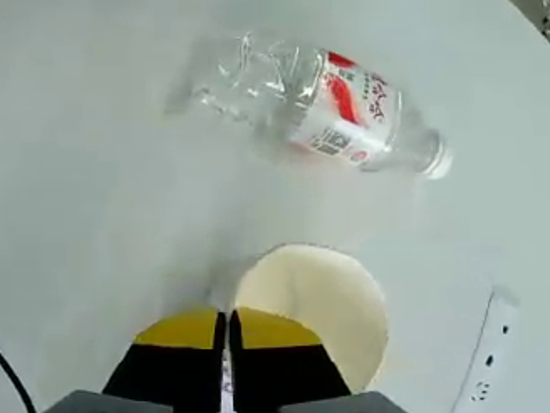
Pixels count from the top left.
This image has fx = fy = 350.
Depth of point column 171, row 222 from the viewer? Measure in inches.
Approx. 7.5in.
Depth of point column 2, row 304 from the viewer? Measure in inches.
Approx. 5.9in.
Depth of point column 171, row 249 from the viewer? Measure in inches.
Approx. 7.4in.
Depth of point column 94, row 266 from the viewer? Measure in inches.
Approx. 6.8in.
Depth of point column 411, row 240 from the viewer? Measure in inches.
Approx. 9.6in.
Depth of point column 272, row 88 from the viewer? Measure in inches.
Approx. 6.8in.
